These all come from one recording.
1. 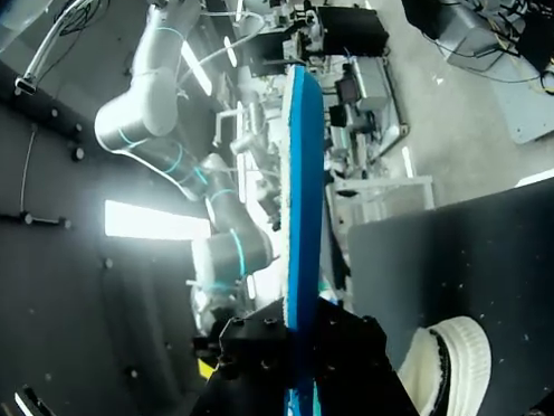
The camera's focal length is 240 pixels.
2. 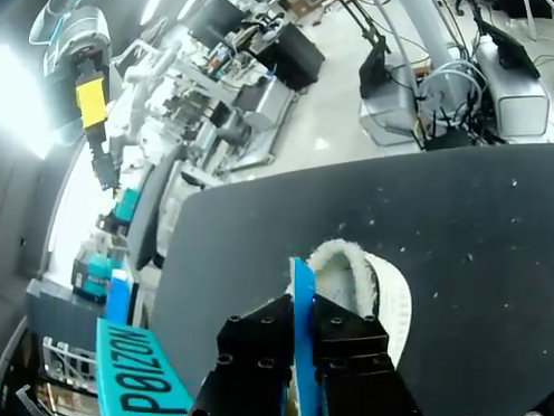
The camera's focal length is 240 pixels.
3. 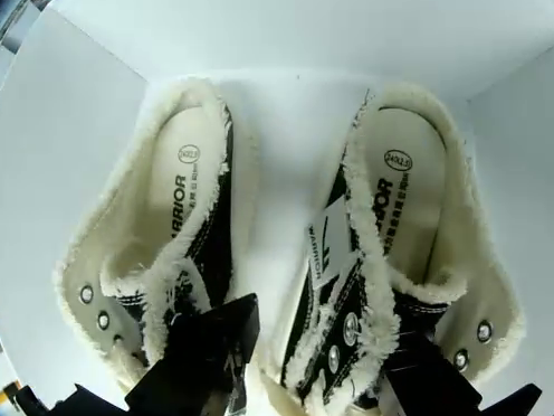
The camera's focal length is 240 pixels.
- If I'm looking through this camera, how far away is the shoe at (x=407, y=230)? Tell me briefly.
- Depth: 12.2 centimeters.
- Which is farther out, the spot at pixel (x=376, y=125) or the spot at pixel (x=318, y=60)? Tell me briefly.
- I'd go with the spot at pixel (x=318, y=60).
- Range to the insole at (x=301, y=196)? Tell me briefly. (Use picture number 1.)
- About 7.5 centimeters from the camera.
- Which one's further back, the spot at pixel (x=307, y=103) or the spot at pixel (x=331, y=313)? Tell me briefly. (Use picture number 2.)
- Farther: the spot at pixel (x=307, y=103)
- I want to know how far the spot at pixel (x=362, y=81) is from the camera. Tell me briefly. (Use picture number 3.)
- Roughly 15.1 centimeters.
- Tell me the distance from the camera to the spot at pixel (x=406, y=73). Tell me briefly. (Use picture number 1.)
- Its depth is about 131.0 centimeters.
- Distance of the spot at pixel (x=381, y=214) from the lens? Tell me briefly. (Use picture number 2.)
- The spot at pixel (x=381, y=214) sits about 18.5 centimeters away.
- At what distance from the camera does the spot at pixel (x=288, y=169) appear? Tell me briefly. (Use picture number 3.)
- The depth is 15.5 centimeters.
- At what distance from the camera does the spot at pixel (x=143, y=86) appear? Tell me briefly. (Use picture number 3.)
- 16.4 centimeters or so.
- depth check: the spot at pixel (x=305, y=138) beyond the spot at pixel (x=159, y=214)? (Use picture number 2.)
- yes
